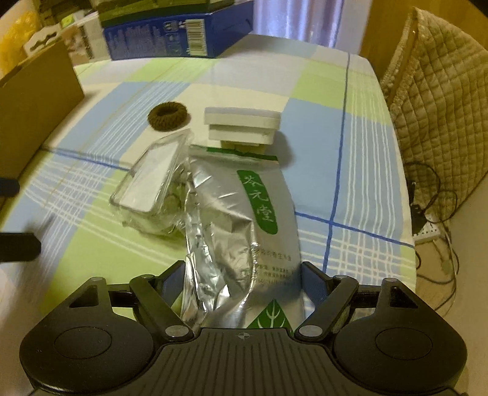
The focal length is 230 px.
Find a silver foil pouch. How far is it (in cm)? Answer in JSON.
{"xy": [243, 281], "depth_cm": 10.6}
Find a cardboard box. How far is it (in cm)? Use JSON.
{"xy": [190, 35], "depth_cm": 30.8}
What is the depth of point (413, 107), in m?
0.367
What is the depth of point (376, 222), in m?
0.181
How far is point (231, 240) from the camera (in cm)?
11.8
